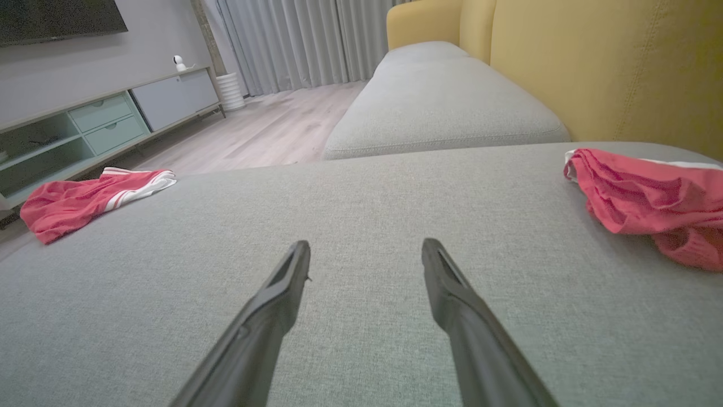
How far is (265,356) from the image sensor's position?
0.223 ft

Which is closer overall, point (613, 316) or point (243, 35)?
point (613, 316)

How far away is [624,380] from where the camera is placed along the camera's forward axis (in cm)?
15.1

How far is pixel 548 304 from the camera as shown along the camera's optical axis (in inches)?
7.57

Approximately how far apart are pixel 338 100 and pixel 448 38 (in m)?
1.103

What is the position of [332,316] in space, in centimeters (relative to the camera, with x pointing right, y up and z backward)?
(-2.2, -6.9, -21.2)

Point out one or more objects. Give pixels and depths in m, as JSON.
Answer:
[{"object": "red garment", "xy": [644, 192], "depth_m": 0.203}, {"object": "low cabinet", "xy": [101, 124], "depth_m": 1.745}]

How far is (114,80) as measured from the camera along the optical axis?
83.16 inches

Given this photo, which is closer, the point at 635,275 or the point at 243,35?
the point at 635,275

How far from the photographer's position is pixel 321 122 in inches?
84.27

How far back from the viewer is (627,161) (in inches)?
9.45

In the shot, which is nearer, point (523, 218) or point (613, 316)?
point (613, 316)

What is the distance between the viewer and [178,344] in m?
0.219

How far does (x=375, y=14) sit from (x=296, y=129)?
205.1 cm

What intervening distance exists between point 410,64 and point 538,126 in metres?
0.949

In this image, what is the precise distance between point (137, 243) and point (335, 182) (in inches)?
10.29

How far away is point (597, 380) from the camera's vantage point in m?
0.154

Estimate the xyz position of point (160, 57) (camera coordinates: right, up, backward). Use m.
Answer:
(-1.861, 1.559, -2.487)
